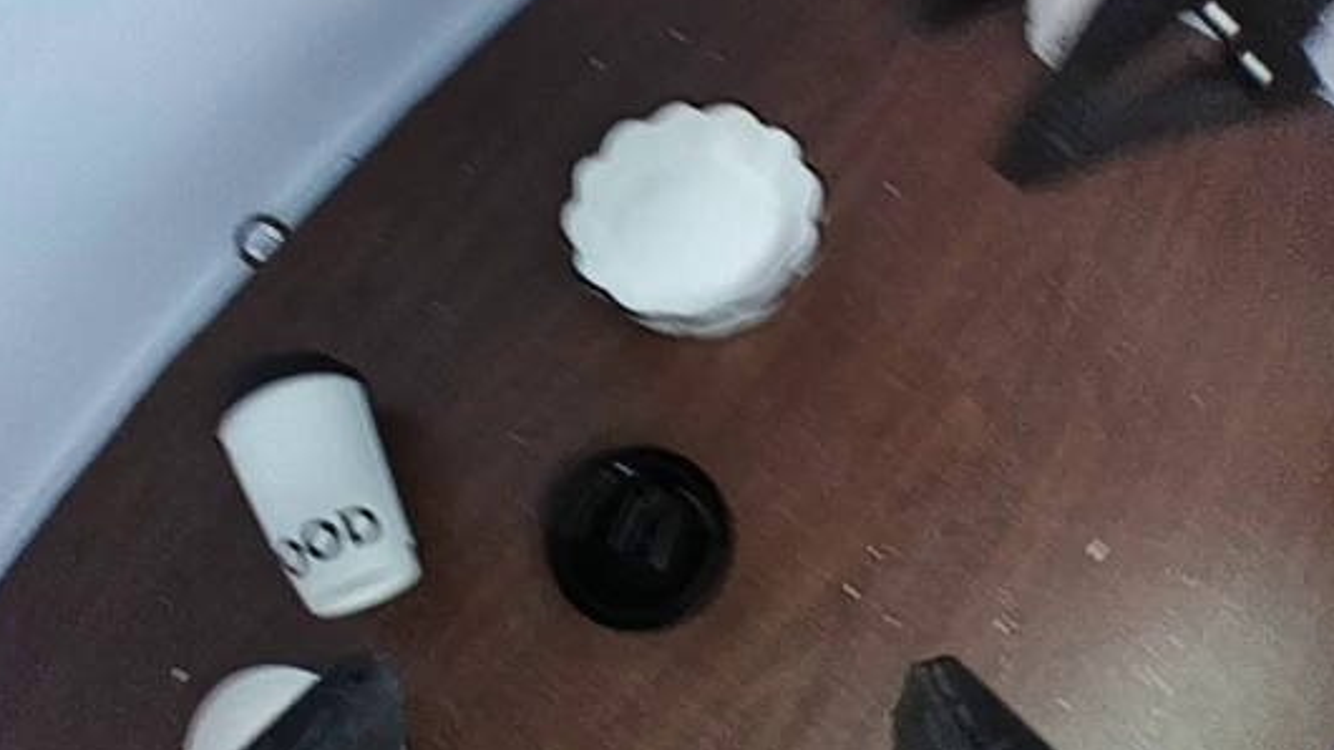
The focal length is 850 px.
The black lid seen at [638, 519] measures 8.8 cm across.
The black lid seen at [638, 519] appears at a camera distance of 40.5 cm.
